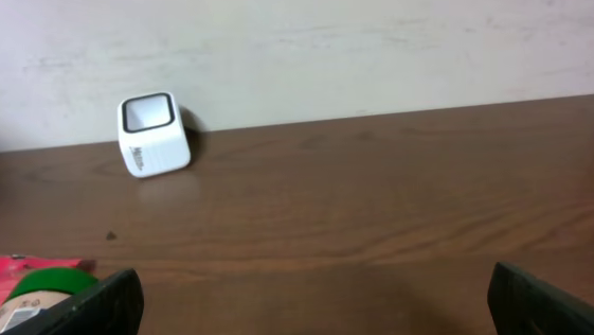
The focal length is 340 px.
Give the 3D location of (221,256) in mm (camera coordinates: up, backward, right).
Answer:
(-88, -342, -74)

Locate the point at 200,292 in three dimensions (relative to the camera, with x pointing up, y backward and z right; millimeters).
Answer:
(-110, -305, -85)

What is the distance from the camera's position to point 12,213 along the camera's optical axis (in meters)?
0.459

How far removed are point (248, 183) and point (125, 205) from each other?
0.516 feet

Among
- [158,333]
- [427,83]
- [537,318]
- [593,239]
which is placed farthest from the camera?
[427,83]

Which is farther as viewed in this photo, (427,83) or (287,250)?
(427,83)

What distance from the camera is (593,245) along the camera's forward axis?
0.293m

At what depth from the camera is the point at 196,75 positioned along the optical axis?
56.9 centimetres

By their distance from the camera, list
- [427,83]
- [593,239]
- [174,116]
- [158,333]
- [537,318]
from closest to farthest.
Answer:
[537,318] < [158,333] < [593,239] < [174,116] < [427,83]

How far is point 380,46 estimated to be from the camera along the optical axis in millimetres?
540

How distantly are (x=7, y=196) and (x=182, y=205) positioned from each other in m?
0.280

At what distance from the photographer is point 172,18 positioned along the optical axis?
525mm

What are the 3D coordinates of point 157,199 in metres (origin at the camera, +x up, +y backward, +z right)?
(-0.041, -0.444, -0.178)

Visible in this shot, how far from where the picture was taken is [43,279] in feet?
0.827

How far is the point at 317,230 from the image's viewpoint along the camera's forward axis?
35.5 cm

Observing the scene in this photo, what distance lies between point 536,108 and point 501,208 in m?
0.303

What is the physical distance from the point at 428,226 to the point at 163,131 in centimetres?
36.2

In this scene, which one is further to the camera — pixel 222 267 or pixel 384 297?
pixel 222 267

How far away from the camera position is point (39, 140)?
633 millimetres

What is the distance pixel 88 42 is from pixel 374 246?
52.9cm

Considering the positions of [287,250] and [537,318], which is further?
[287,250]

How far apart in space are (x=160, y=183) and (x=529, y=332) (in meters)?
0.467

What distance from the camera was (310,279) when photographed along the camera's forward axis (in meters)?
0.302
